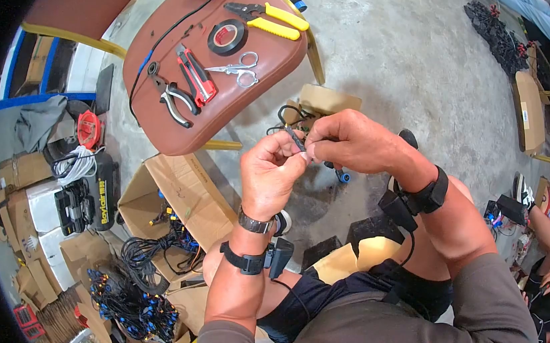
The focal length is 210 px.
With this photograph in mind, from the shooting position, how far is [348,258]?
0.520 m

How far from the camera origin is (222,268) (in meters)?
0.293

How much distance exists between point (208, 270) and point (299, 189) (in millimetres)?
500

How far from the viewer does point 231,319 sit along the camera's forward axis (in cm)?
27.2

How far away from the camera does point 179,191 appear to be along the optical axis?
0.627 meters

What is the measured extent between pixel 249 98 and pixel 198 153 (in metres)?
0.633

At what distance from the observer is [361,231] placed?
0.674 metres

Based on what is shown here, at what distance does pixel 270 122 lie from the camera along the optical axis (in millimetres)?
765

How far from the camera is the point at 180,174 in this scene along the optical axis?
65.9 centimetres

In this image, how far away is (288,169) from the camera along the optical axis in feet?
0.845

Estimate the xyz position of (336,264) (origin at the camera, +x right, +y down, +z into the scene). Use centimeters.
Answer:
(17.4, 26.9, 53.1)

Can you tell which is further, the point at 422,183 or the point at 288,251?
the point at 288,251

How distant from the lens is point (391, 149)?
208 millimetres

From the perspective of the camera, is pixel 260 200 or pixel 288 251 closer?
pixel 260 200

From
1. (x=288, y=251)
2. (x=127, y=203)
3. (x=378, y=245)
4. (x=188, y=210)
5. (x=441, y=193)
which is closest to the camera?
(x=441, y=193)

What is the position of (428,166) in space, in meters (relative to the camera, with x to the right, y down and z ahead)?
(0.188, -0.008, 0.200)

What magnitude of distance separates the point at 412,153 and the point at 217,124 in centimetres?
31.5

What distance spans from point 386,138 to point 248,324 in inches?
14.06

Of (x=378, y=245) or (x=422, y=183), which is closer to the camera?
(x=422, y=183)

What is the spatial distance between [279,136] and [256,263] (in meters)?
0.189

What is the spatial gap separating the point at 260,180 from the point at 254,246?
0.099 metres

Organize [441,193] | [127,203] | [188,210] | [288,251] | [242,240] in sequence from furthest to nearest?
[127,203] → [188,210] → [288,251] → [242,240] → [441,193]

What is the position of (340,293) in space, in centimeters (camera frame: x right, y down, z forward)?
(15.0, 29.1, 40.6)
